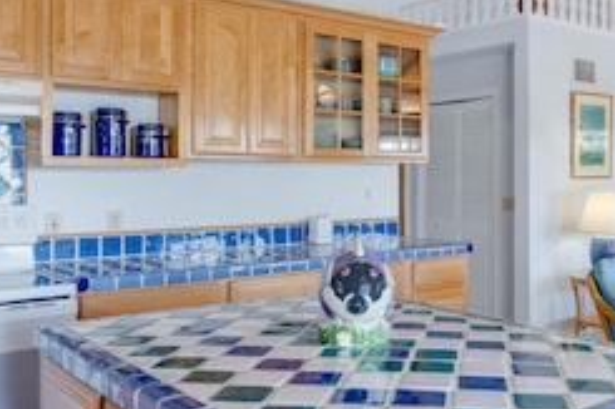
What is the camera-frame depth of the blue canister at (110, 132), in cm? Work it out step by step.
Edge pixels: (110, 106), (110, 158)
True size across the line of sight: about 24.0 cm
Apparent size = 158 - 106 = 52 px
Focal length: about 710 px
Distance from the camera = focal length * true size / apparent size = 710 * 24.0 / 52 = 327.7 cm
